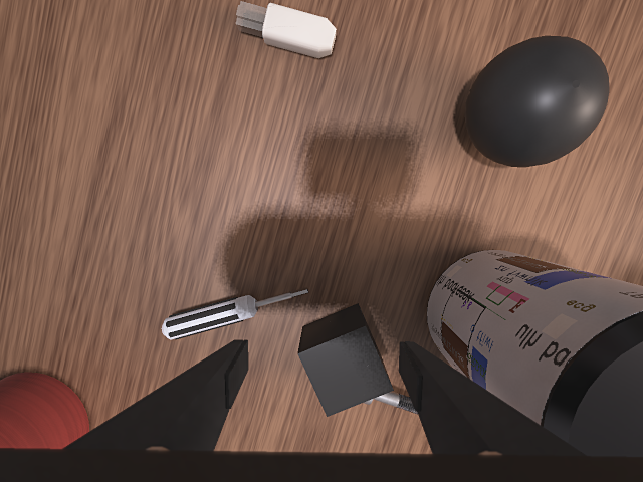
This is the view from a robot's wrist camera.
Input: Determine if the can located at (548,344) is positioned left of the end effector.
Output: No
Input: Could you tell me the side and height adjustment to line the gripper up with the block located at (343,360)?
Output: Right by 0.009 m, then down by 0.032 m
Input: How much do the fingers need to go left or right to get in line with the plug located at (287,28)?
Output: Left by 0.019 m
Input: Left or right: where is the screwdriver located at (219,314) relative to the jaws?
Output: Left
Input: Does the end effector have to travel left to line up with the ball located at (537,100)?
Output: No
Input: Am I to the right of the point at (572,254), meaning I should slide left?
Output: No
Input: How far forward until the jaws are level with the screwdriver located at (219,314)?
Output: 0.081 m
